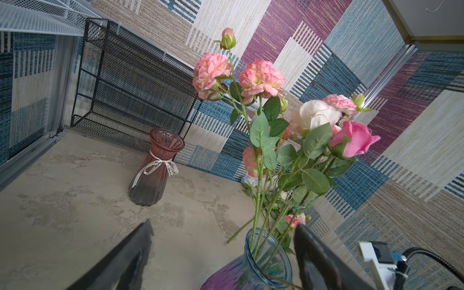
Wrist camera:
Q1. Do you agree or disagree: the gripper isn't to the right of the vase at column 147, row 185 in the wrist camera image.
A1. Disagree.

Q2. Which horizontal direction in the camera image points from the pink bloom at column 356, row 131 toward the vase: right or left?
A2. Left.

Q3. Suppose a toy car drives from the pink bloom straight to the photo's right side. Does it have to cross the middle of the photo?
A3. No.

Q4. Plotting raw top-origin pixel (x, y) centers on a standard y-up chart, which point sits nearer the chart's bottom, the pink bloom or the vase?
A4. The pink bloom.

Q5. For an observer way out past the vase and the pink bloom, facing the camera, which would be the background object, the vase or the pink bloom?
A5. The pink bloom.

